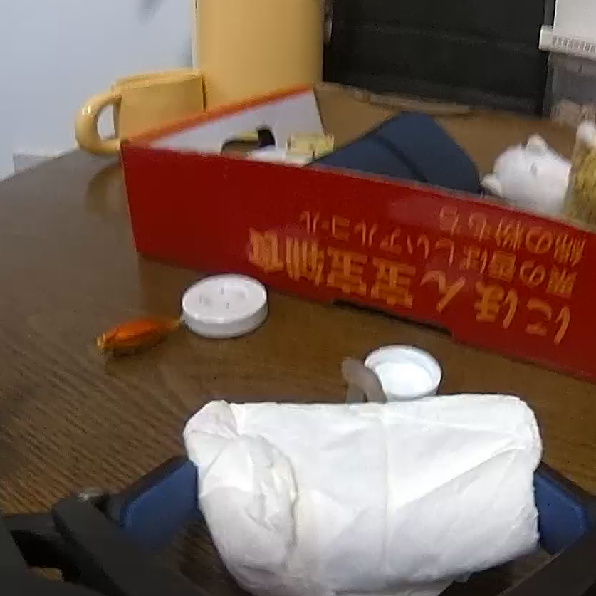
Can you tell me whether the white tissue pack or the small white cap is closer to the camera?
the white tissue pack
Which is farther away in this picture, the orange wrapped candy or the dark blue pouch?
the dark blue pouch
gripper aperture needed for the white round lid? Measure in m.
about 0.041 m
